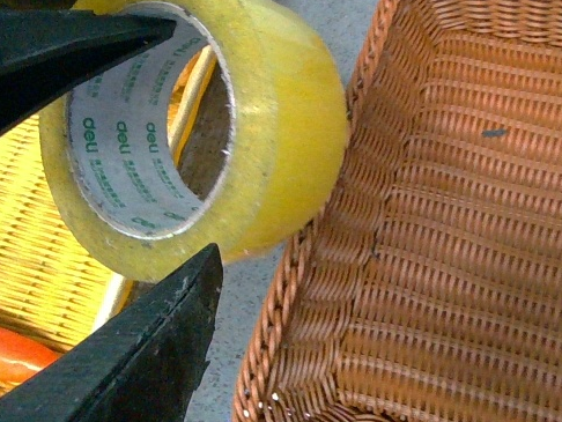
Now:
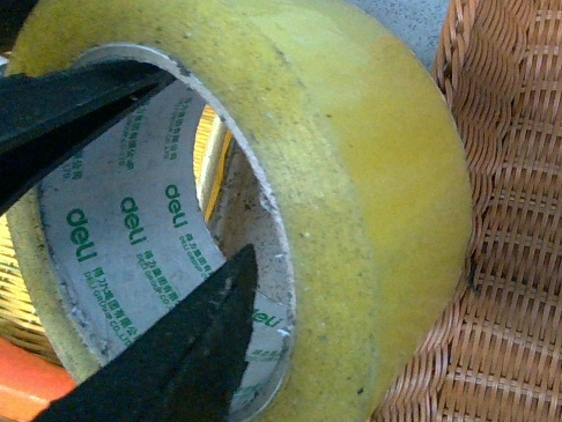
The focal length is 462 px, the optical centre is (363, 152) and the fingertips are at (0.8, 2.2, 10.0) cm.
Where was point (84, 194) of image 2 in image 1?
[96, 110]
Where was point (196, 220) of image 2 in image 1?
[164, 151]
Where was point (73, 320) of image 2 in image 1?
[79, 185]
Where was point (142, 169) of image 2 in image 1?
[134, 105]
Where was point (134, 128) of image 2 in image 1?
[134, 73]
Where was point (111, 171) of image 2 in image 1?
[115, 100]
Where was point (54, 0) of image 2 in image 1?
out of view
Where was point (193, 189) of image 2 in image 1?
[165, 130]
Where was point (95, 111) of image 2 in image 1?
[124, 41]
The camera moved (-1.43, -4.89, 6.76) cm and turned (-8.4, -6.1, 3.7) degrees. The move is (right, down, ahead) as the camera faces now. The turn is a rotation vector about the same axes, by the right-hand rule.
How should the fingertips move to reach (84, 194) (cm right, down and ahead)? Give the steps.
Same point in image 1: (96, 110)
Lens distortion: small
Corrected for the turn = (96, 110) rotated by (8.4, 6.1, -3.7) degrees = (149, 60)
Disparity in y = 60 - 194 = -134 px
Pixels from centre = 60 - 152 = -92 px
Depth = (focal length × move down - pixels from centre × move ahead) / disparity = (462 × (-4.89) - (-92) × 6.76) / (-134) = (-2259.18 - (-621.92)) / (-134) = -1637.26 / (-134) = 12.2 cm
Right of the camera = (x - centre x) × depth / focal length = (84 - 363) × 12.2 / 462 = -7.4 cm
Down from the camera = (y - centre y) × depth / focal length = (194 - 152) × 12.2 / 462 = 1.1 cm
From the fingertips = (right, down, depth) - fingertips = (-7.4, 1.1, 12.2) - (0.8, 2.2, 10.0) = (-8.2, -1.1, 2.2) cm
Between the fingers? no
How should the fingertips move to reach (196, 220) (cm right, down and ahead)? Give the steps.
Same point in image 1: (164, 151)
Lens distortion: small
Corrected for the turn = (164, 151) rotated by (8.4, 6.1, -3.7) degrees = (217, 95)
Disparity in y = 95 - 220 = -125 px
Pixels from centre = 95 - 152 = -57 px
Depth = (focal length × move down - pixels from centre × move ahead) / disparity = (462 × (-4.89) - (-57) × 6.76) / (-125) = (-2259.18 - (-385.32)) / (-125) = -1873.86 / (-125) = 15.0 cm
Right of the camera = (x - centre x) × depth / focal length = (196 - 363) × 15.0 / 462 = -5.4 cm
Down from the camera = (y - centre y) × depth / focal length = (220 - 152) × 15.0 / 462 = 2.2 cm
From the fingertips = (right, down, depth) - fingertips = (-5.4, 2.2, 15.0) - (0.8, 2.2, 10.0) = (-6.2, 0.0, 5.0) cm
Between the fingers? no
